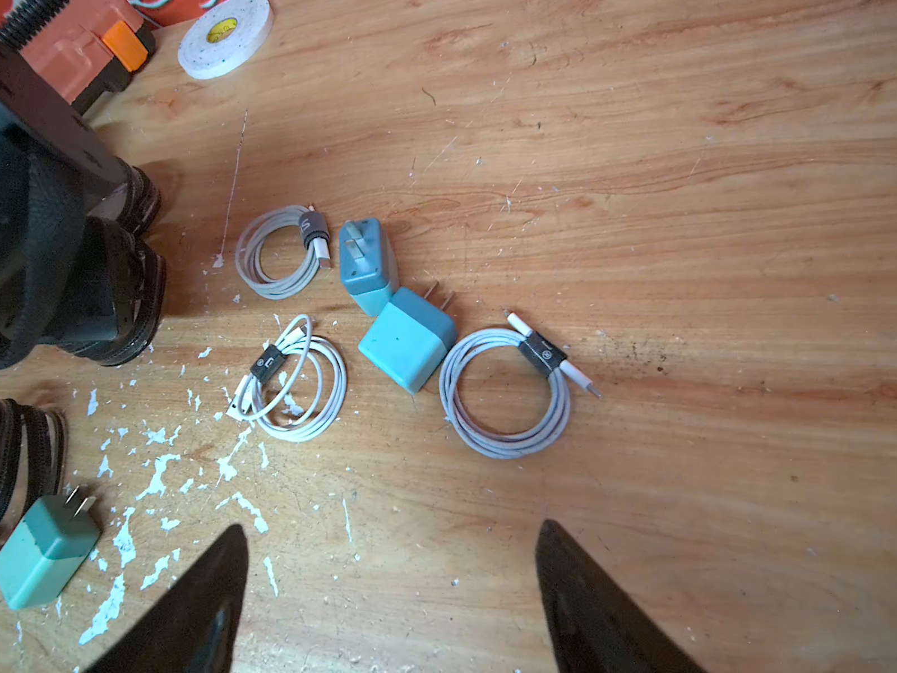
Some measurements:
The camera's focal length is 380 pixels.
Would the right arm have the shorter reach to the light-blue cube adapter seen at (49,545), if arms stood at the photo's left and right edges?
no
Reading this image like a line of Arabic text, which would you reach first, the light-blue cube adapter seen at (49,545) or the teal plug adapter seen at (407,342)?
the teal plug adapter
